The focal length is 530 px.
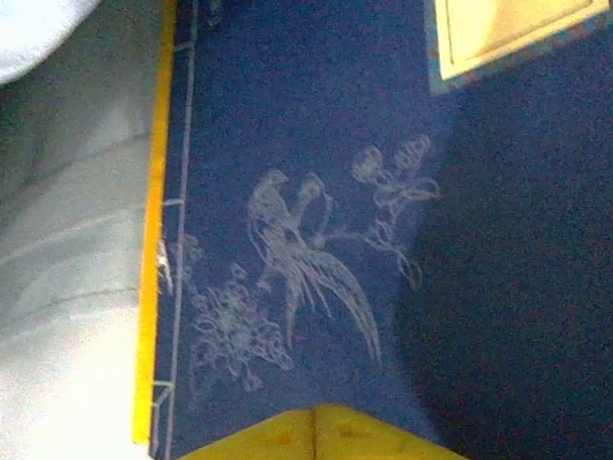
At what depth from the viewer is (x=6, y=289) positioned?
185 mm

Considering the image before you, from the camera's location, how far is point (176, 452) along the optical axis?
12.4 cm

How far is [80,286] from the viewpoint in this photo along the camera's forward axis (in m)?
0.171

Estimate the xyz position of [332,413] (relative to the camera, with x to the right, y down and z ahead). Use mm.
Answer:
(4, 30, 86)

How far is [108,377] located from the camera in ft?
0.519

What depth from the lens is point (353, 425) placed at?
8.1 centimetres

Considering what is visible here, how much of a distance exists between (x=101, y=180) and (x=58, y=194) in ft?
0.065

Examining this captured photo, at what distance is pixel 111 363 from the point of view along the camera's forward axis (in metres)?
0.159

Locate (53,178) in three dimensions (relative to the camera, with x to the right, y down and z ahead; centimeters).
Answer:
(-8.8, -1.8, 18.3)

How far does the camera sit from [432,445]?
0.074 m

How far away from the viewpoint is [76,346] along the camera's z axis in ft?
0.546
